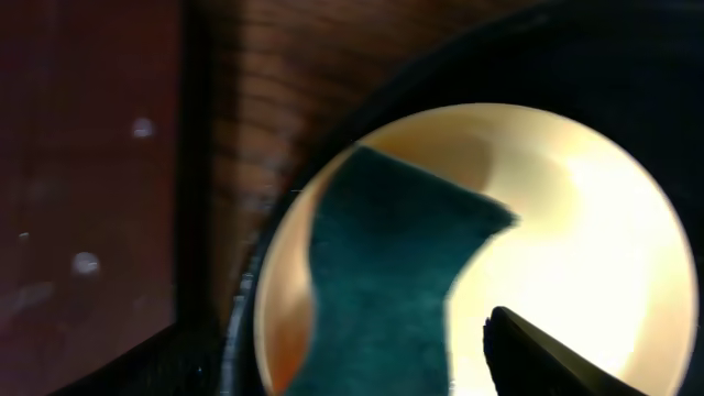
**Question:** How far to the left or right of where the gripper is pointing is the green sponge @ (402, 224)?
a) 2.2 cm to the left b) 2.2 cm to the right
**Answer:** b

**Question:** Should the end effector go left or right so it's aligned with the yellow round plate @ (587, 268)?
a) right b) left
**Answer:** a

**Question:** Camera-to-yellow round plate range?
a) 16.6 cm b) 8.5 cm
**Answer:** a

**Question:** Along the gripper's forward direction, how far do the fingertips have left to the green sponge @ (402, 224)?
a) 11.1 cm b) 7.0 cm
**Answer:** b

